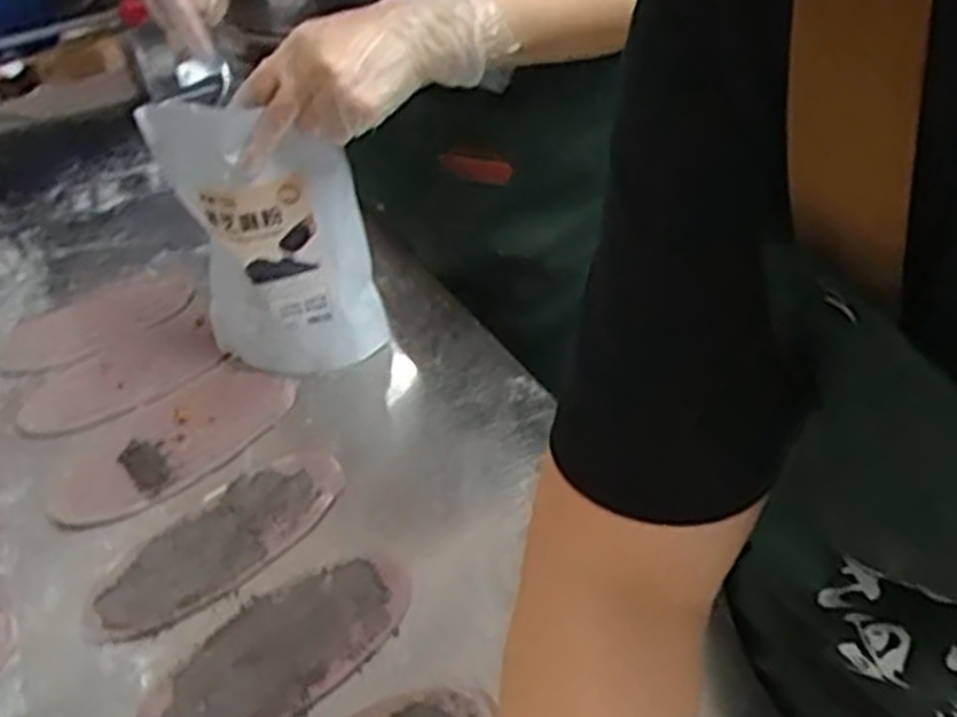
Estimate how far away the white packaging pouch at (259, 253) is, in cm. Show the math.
Endpoints: (231, 105), (328, 371)
True size ≈ 22.9 cm
Size in pixels = sqrt((328 - 231)^2 + (371 - 105)^2) = 283 px
Focal length ≈ 910 px
Distance from the camera = focal length * true size / size in pixels = 910 * 22.9 / 283 = 73.6 cm
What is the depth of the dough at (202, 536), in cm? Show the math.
Endpoints: (90, 635), (338, 462)
True size ≈ 22.2 cm
Size in pixels = sqrt((338 - 90)^2 + (635 - 462)^2) = 302 px
Distance from the camera = focal length * true size / size in pixels = 910 * 22.2 / 302 = 66.9 cm
